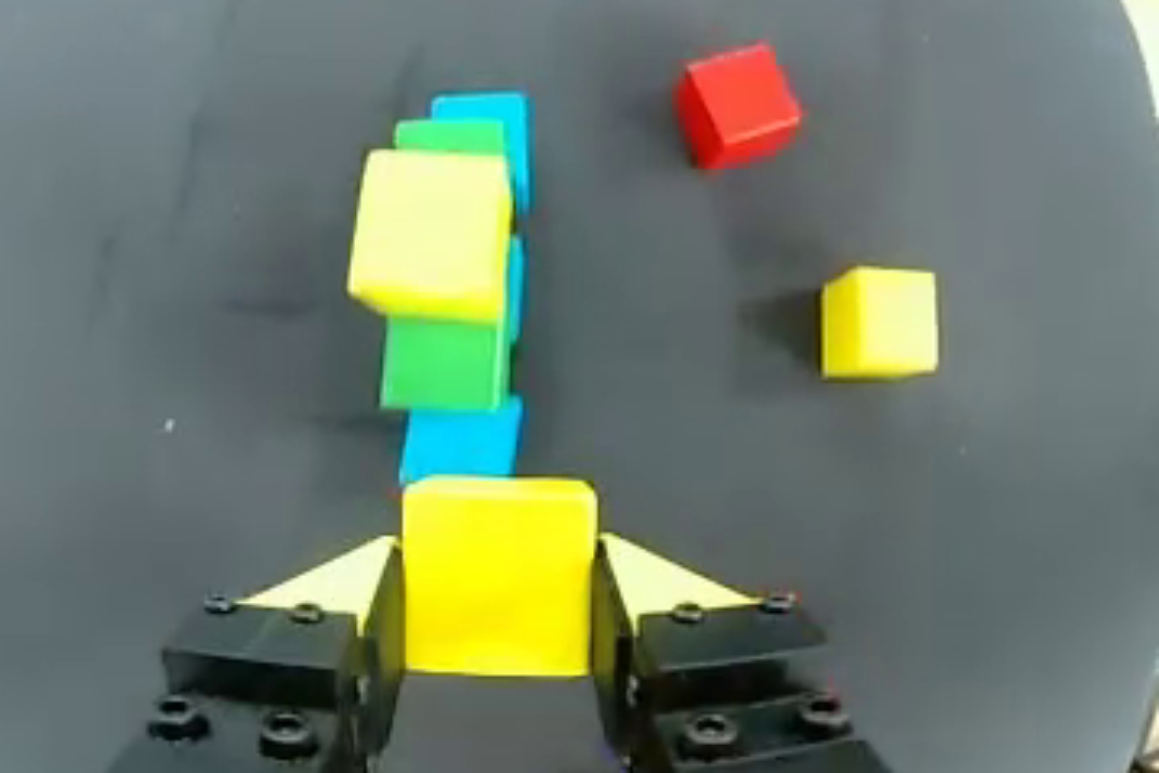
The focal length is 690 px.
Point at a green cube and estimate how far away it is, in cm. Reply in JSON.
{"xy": [439, 362], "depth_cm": 16.6}
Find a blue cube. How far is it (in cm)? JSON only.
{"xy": [446, 443], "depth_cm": 19.2}
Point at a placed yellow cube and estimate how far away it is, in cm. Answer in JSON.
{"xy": [433, 209], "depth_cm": 14.3}
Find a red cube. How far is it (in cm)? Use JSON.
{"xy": [735, 102], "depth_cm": 20.8}
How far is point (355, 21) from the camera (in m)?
0.26
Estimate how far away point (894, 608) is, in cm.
19.6
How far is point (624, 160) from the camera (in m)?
0.24
